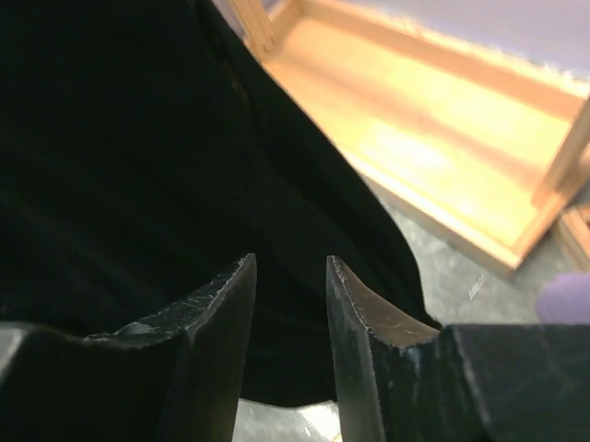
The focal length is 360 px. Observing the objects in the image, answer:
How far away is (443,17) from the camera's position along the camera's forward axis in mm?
574

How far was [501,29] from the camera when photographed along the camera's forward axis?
52.4cm

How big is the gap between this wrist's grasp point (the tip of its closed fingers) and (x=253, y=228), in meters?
0.059

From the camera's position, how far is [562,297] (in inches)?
9.91

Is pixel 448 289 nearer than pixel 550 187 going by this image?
No

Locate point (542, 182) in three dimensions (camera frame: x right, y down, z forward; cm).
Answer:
(25.9, -3.9, 38.7)

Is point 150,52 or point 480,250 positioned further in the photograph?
point 480,250

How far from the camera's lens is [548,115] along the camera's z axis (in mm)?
470

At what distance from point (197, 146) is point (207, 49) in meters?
0.044

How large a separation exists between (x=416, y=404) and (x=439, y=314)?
422 mm

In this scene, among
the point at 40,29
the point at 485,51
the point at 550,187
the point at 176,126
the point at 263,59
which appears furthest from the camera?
the point at 263,59

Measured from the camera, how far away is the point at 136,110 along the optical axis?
0.515 ft

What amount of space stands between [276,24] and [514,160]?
47.3cm

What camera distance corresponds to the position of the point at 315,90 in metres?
0.617

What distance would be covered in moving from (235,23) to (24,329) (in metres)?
0.710

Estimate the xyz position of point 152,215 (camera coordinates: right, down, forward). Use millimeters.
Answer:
(-74, -2, 179)

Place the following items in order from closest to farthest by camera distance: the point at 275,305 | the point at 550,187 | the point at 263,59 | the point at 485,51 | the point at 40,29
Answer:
the point at 40,29 → the point at 275,305 → the point at 550,187 → the point at 485,51 → the point at 263,59

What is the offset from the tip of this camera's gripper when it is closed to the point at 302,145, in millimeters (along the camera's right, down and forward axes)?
(6, -58, 49)

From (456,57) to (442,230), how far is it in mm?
263

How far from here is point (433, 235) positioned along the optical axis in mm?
465

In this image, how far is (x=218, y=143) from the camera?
0.566 feet

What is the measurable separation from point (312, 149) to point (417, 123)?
14.94 inches

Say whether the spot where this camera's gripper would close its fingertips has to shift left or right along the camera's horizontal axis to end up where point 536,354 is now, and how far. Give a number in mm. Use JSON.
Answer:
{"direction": "right", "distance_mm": 26}

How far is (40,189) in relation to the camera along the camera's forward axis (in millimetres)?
153

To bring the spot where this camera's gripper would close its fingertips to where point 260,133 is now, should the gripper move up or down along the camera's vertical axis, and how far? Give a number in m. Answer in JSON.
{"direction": "up", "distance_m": 0.061}

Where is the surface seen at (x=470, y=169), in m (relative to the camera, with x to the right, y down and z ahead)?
(0.223, -0.065, 0.477)

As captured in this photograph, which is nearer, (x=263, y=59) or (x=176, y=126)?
(x=176, y=126)
